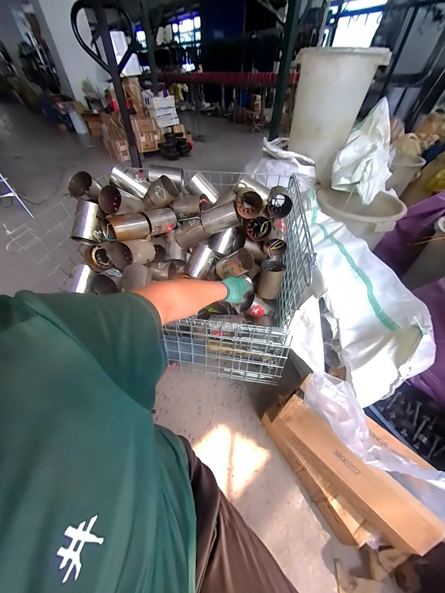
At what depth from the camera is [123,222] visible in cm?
71.4

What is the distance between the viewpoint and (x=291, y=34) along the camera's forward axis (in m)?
1.721

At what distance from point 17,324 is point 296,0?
2.760 metres

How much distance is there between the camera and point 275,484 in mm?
673

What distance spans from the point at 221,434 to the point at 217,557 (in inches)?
18.86

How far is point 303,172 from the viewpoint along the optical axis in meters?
1.201

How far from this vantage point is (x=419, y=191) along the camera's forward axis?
1.667m

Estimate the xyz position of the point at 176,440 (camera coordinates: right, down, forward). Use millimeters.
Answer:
(-102, 318, 454)

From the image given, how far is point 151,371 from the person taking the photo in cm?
28.7

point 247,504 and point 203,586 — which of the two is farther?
point 247,504

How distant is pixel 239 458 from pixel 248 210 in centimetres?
90.2

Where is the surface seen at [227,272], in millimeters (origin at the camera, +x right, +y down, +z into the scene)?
(18, -95, 804)

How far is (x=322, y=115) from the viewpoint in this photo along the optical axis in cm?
111.4

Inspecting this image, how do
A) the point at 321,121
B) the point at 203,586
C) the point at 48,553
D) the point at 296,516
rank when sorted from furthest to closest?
the point at 321,121 > the point at 296,516 > the point at 203,586 > the point at 48,553

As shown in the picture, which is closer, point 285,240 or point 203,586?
point 203,586

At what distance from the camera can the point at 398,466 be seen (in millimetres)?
406

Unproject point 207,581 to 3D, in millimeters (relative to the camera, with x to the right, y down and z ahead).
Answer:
(-21, 403, 290)

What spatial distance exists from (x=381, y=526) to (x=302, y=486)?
20.7 centimetres

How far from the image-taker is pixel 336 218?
101.1cm

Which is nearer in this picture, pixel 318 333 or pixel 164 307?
pixel 164 307

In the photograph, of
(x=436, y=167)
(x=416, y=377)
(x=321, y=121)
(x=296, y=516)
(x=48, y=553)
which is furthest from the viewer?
(x=436, y=167)

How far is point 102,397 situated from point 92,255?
0.675 metres

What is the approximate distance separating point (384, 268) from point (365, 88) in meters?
0.999
